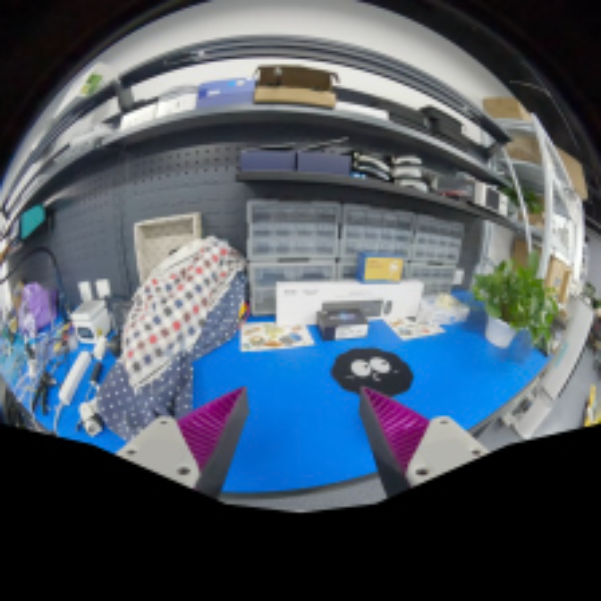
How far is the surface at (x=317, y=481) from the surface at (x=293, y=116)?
89.5 cm

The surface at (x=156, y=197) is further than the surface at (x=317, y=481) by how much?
40.5 cm

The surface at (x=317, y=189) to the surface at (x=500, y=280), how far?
75.9 cm

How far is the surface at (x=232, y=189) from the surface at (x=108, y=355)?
71.7 cm

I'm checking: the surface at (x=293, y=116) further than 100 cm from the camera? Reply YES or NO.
NO

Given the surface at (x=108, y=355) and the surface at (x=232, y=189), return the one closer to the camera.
the surface at (x=108, y=355)

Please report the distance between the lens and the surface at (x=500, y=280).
59.9 cm

